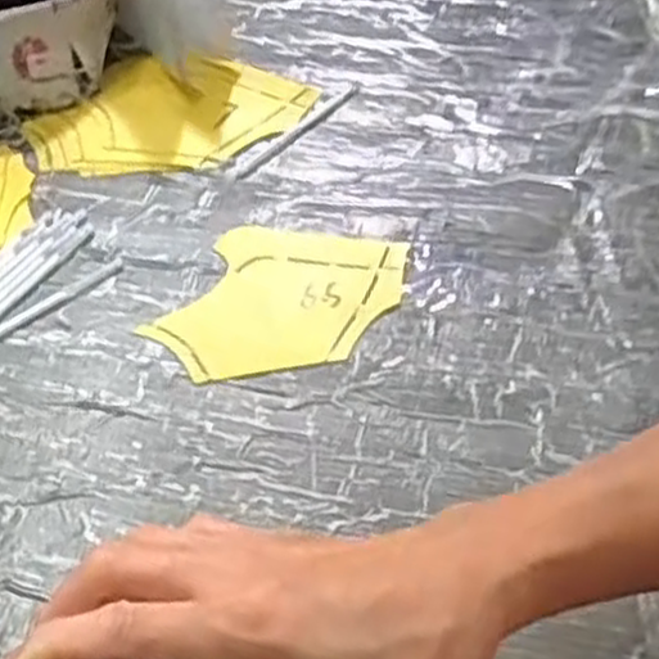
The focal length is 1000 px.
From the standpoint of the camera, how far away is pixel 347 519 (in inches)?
17.98

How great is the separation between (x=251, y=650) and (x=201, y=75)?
1.426 ft

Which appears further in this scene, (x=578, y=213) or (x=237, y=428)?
(x=578, y=213)

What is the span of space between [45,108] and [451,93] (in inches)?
10.04

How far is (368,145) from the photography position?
2.007 ft

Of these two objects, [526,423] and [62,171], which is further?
[62,171]

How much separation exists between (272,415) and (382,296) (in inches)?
3.68

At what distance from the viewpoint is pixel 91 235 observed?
1.841 ft

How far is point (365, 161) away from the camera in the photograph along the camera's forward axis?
604mm

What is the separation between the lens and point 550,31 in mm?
684

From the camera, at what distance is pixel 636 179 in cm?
59.3

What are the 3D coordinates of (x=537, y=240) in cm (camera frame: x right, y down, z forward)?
(10.8, -4.7, 56.4)

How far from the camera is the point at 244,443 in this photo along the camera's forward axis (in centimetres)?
47.9

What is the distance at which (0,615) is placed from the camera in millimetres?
418

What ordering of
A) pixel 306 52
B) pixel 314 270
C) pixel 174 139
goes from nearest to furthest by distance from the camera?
pixel 314 270 < pixel 174 139 < pixel 306 52

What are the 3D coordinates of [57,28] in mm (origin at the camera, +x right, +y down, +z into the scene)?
(-169, -187, 603)

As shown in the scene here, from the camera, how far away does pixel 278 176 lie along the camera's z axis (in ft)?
1.944

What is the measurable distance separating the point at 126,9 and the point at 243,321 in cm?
25.9

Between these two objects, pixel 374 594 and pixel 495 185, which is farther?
pixel 495 185

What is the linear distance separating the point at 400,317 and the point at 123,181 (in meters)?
0.188

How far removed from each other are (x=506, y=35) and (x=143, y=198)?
0.269m

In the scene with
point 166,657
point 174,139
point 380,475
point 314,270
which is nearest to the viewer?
point 166,657

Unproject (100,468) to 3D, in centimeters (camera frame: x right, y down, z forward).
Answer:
(-10.9, 6.7, 46.9)
